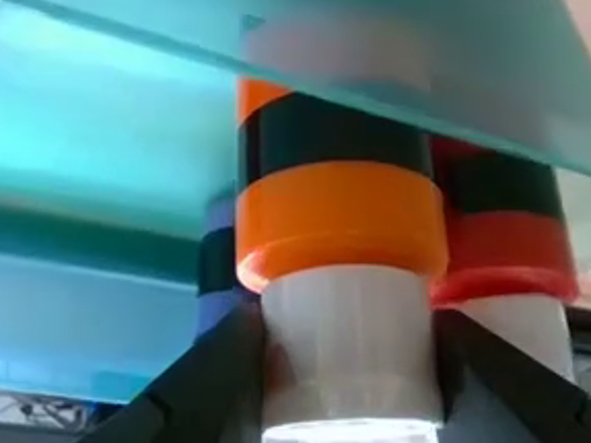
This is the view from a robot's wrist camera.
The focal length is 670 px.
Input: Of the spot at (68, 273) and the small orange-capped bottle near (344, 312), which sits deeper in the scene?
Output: The spot at (68, 273) is the farther one.
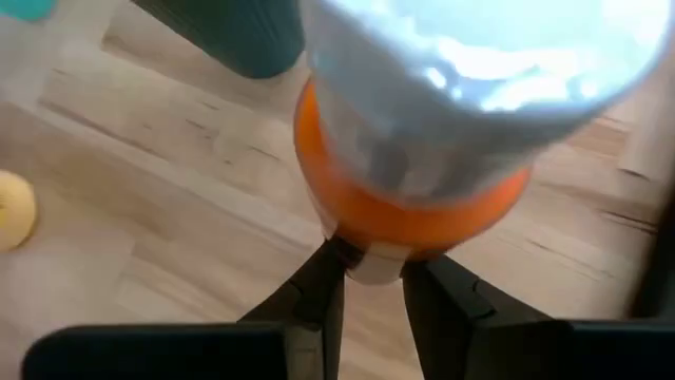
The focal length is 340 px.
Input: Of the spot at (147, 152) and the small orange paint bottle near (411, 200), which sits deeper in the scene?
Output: The spot at (147, 152) is the farther one.
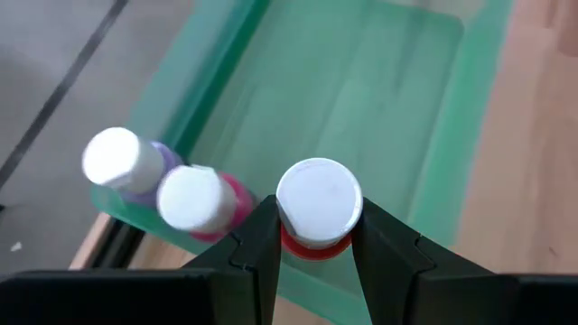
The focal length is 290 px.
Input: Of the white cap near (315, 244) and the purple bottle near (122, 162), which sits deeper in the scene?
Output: The purple bottle is the farther one.
